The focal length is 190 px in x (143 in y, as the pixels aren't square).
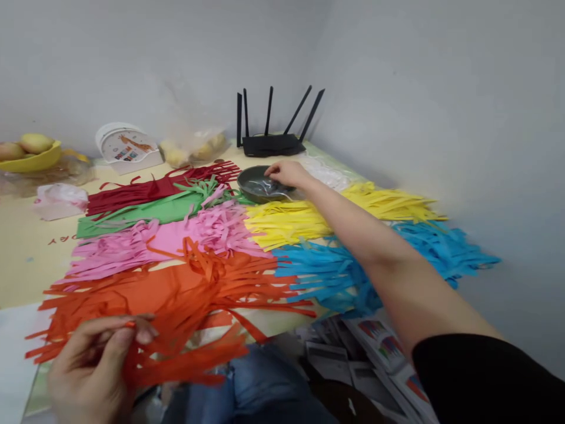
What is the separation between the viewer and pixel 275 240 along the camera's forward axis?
426 millimetres

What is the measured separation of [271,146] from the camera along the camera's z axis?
671mm

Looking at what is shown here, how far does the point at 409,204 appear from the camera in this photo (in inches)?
23.41

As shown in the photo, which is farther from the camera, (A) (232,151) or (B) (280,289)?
(A) (232,151)

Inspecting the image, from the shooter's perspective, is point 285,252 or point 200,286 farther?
point 285,252

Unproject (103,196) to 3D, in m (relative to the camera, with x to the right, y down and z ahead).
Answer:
(-0.496, -0.062, 0.411)

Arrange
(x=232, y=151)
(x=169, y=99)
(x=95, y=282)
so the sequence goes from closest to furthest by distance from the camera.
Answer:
1. (x=95, y=282)
2. (x=169, y=99)
3. (x=232, y=151)

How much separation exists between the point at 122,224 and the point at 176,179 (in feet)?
0.787

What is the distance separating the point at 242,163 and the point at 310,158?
24.1 cm

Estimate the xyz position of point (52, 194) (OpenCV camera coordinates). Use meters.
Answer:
(-0.581, -0.063, 0.332)

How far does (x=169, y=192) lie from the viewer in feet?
1.572

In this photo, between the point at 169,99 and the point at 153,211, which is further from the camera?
the point at 169,99

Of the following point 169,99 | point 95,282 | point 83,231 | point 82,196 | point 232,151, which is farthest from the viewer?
point 232,151

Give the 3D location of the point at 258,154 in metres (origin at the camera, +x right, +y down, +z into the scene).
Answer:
(-0.084, -0.265, 0.656)

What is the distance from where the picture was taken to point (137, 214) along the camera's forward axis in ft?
1.329

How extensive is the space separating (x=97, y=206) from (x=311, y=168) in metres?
0.641

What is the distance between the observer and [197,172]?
547 millimetres

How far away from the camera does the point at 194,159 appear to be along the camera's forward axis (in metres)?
0.555

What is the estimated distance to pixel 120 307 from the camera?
257 millimetres

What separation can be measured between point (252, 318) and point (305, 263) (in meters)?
0.168

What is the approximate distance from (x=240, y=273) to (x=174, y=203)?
0.305 m

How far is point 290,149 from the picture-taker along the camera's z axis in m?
0.689

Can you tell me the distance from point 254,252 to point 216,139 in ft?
1.658
